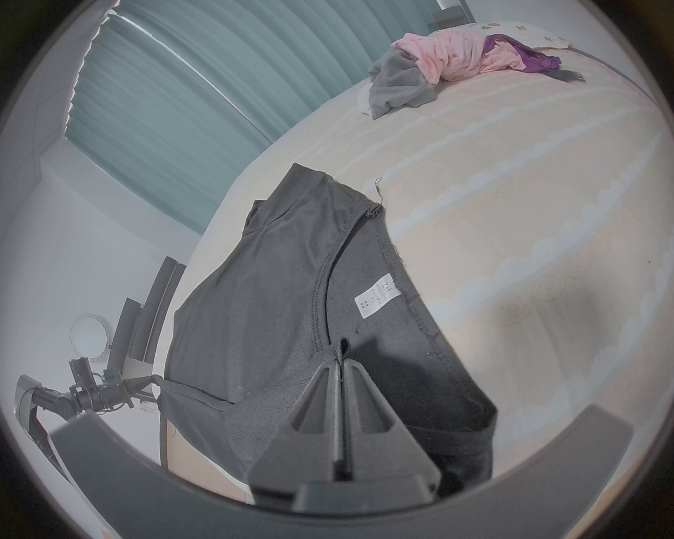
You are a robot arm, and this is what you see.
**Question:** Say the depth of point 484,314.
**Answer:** Somewhere near 8.3 cm.

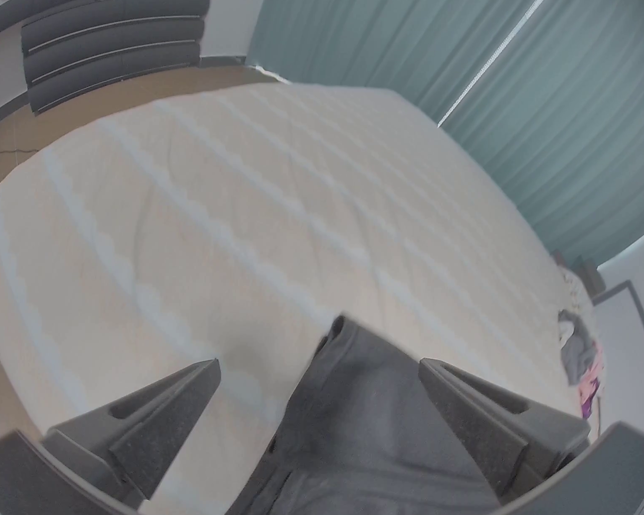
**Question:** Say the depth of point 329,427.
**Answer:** Somewhere near 12.6 cm.

